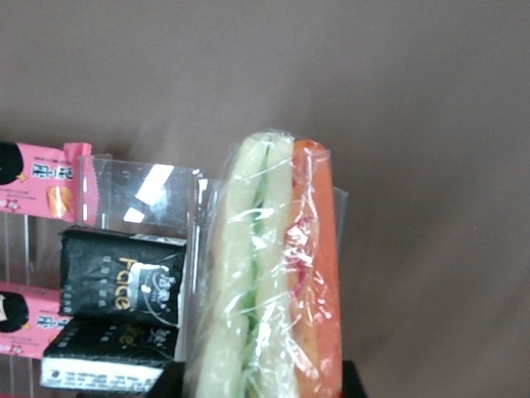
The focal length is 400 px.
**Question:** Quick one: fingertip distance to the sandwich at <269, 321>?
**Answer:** Around 41 millimeters to the sandwich at <269, 321>.

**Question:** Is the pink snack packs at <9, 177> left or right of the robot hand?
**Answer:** Looks like left.

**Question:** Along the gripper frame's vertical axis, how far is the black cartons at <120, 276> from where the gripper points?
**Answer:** It's 22 millimeters up in the gripper's frame.

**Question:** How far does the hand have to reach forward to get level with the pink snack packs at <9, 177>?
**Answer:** Roughly 121 millimeters.

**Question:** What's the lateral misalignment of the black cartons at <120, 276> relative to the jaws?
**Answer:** 89 millimeters to the left.

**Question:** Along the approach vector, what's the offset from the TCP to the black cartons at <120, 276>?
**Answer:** 77 millimeters or so.

